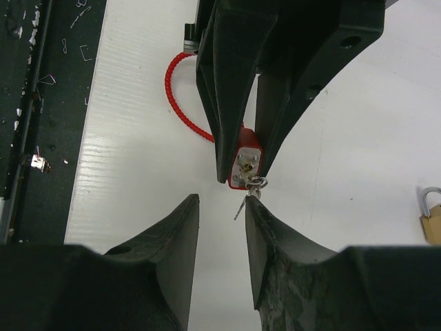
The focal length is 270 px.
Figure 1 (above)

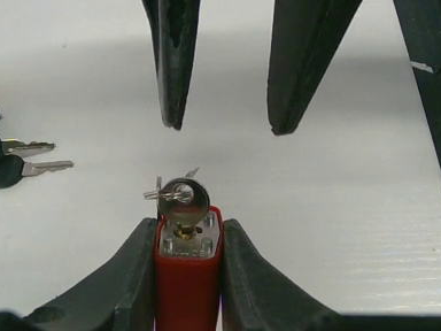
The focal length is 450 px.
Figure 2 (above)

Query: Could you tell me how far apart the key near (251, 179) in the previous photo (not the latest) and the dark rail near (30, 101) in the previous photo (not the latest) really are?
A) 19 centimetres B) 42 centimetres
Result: A
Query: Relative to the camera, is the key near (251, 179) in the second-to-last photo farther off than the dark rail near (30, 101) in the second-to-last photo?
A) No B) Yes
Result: A
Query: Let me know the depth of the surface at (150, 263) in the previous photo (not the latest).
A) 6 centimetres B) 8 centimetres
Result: A
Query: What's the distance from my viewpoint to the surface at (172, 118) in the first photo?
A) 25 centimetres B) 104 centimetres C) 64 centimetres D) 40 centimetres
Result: A
